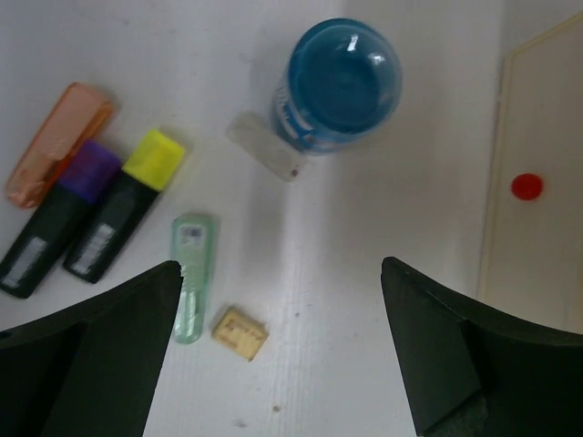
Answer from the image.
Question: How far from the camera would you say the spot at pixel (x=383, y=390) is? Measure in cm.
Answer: 27.7cm

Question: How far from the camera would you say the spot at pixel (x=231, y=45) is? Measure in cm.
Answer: 24.6cm

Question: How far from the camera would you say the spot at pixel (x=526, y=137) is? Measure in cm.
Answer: 26.0cm

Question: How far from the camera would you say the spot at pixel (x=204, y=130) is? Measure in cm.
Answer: 24.4cm

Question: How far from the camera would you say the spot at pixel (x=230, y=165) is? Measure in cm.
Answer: 24.8cm

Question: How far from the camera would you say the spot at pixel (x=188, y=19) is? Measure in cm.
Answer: 24.0cm

